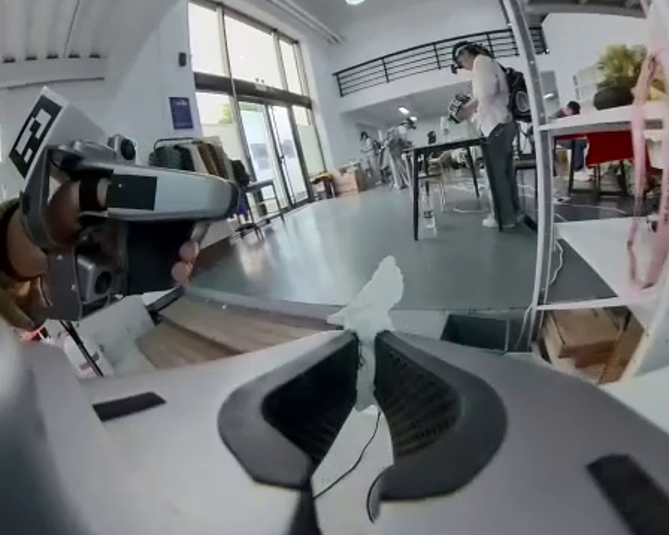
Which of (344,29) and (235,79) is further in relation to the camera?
(344,29)

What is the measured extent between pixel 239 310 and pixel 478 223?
200.3 cm

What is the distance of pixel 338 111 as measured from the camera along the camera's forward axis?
5.444m

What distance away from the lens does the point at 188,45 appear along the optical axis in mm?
2018

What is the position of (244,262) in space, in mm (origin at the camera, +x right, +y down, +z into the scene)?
(-916, -34, 2259)

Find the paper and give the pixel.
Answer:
(372,290)

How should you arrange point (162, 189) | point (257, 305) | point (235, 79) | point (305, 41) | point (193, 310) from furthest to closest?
1. point (305, 41)
2. point (235, 79)
3. point (193, 310)
4. point (257, 305)
5. point (162, 189)

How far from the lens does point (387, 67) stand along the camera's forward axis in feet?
14.483

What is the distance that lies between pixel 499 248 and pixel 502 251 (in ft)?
0.135

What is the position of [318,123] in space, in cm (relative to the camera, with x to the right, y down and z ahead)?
(-50.7, -375.0, 516.6)

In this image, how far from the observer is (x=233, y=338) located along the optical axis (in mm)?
1344

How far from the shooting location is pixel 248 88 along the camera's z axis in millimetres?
3364

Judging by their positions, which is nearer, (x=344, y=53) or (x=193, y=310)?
(x=193, y=310)

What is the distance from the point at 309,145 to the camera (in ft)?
16.996

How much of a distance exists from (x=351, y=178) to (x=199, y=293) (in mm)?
4296

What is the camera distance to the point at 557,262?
881mm

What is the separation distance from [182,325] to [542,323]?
220.0cm

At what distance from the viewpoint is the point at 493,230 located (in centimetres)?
144.2
